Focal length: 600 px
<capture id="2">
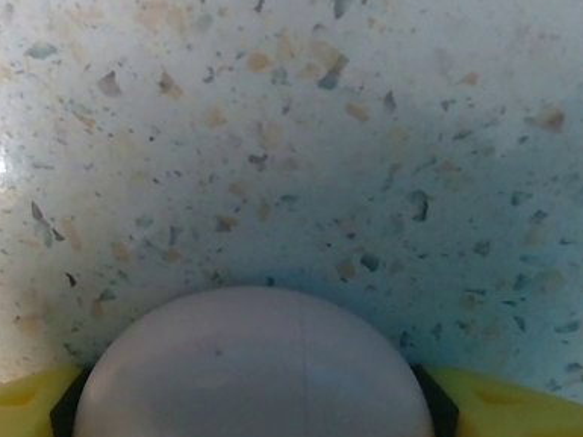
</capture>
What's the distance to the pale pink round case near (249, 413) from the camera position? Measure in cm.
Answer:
Somewhere near 7.2 cm.
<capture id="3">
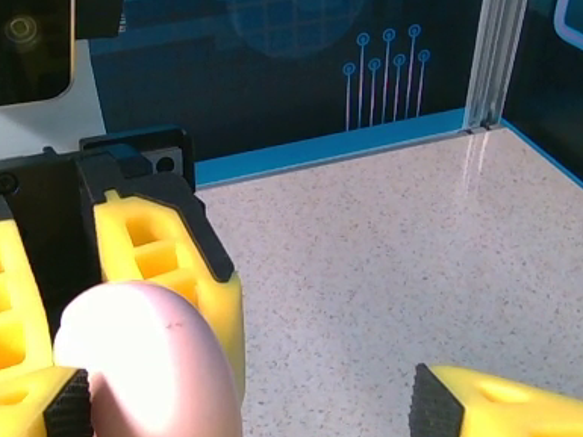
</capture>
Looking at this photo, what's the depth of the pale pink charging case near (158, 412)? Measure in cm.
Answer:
Maybe 8.9 cm.
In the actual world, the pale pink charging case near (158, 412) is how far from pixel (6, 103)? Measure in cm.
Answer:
Looks like 9.0 cm.
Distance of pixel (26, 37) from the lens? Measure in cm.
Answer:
The depth is 12.8 cm.
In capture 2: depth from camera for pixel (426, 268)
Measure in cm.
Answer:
The depth is 8.6 cm.
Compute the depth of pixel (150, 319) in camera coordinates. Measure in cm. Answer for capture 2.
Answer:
7.9 cm or so.
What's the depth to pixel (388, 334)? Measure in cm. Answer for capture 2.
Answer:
The depth is 9.1 cm.
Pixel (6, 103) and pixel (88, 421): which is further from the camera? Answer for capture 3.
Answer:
Pixel (6, 103) sits farther back.
